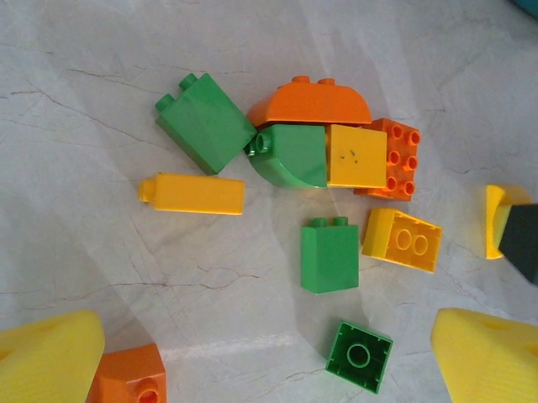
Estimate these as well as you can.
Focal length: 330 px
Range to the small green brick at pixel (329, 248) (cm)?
About 18.9 cm
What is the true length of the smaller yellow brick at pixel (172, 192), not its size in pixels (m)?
About 0.047 m
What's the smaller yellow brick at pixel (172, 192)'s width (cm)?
About 1.5 cm
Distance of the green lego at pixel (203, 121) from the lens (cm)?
About 15.6 cm
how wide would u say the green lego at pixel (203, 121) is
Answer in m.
About 0.038 m
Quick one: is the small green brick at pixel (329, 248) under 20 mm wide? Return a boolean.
False
